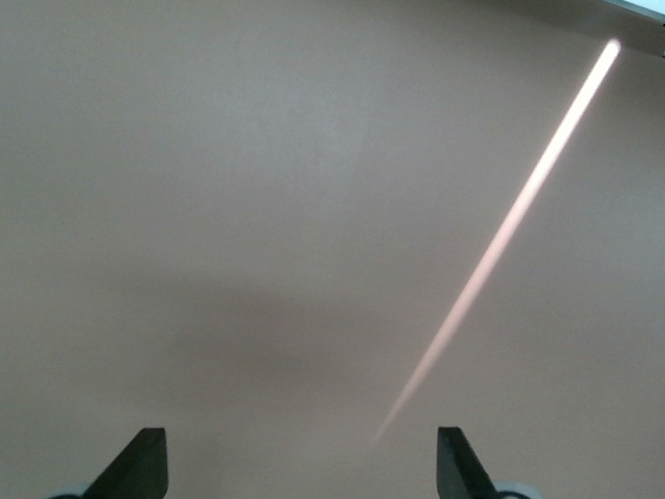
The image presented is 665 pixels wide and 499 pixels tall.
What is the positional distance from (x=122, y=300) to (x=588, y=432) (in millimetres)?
747

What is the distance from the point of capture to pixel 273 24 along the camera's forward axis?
60.6cm

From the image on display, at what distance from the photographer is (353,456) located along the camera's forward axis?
2.294 feet

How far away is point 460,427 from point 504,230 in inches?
12.25

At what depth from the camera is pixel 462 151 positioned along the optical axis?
650 millimetres

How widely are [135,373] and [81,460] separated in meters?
0.160

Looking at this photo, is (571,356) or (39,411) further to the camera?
(571,356)

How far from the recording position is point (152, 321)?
64.6 cm

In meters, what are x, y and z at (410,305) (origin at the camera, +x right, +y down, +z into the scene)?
(0.115, 0.082, 0.674)

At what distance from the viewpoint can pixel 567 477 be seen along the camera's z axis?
0.736 metres

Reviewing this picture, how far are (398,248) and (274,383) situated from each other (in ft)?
0.884

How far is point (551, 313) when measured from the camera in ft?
2.279

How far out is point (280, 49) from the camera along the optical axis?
2.005 ft

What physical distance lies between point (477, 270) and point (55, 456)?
26.71 inches

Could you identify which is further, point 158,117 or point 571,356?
point 571,356

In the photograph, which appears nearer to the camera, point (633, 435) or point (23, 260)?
point (23, 260)

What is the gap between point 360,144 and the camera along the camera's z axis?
0.637m

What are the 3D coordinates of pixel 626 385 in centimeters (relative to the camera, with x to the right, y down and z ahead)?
(47.0, 21.8, 72.2)

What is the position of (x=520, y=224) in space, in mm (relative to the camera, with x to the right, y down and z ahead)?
(275, -36, 671)

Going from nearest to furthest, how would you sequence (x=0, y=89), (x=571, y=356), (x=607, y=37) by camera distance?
(x=0, y=89) < (x=607, y=37) < (x=571, y=356)

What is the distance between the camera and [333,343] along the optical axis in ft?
2.204

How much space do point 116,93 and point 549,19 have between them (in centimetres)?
59.2

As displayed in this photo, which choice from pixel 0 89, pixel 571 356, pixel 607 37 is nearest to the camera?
pixel 0 89
